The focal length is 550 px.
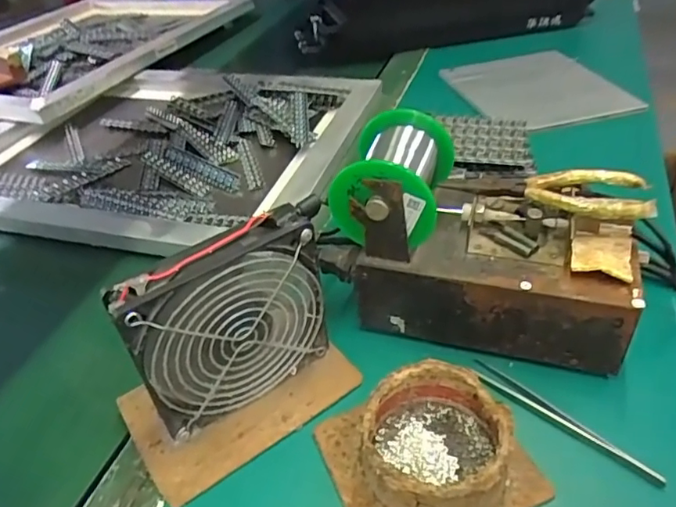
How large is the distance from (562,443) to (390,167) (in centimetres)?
19.7

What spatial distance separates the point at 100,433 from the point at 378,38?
64.3 centimetres

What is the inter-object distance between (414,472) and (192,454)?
13.8 cm

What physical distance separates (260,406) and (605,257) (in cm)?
24.4

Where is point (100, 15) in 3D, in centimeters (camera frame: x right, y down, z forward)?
(-47.3, -47.5, 110.1)

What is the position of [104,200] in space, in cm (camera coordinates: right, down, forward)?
(-24.0, -5.4, 56.7)

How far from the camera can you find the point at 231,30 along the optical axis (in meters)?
1.102

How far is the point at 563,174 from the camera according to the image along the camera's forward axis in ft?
1.236

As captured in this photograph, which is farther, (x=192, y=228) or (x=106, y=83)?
(x=106, y=83)

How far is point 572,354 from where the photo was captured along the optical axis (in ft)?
1.192

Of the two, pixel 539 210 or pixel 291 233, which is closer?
pixel 291 233

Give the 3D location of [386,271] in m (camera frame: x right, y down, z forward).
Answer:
(0.033, 0.012, 0.368)

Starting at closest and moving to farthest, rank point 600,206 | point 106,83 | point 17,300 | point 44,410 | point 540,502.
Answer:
point 540,502, point 600,206, point 44,410, point 17,300, point 106,83

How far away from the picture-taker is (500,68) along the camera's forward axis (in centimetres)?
74.1

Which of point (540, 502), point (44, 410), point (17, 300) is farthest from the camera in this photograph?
point (17, 300)

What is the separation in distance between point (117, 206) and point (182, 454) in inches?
11.69

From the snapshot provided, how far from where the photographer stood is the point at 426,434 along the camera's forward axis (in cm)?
33.6

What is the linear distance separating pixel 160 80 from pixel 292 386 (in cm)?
58.0

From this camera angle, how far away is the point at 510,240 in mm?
370

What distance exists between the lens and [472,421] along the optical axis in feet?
1.136

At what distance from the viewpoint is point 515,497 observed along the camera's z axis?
31.0cm

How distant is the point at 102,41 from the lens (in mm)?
894

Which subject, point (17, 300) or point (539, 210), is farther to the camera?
point (17, 300)
